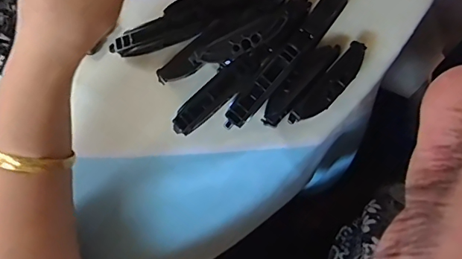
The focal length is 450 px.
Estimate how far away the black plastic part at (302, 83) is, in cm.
34.4
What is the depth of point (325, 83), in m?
0.338
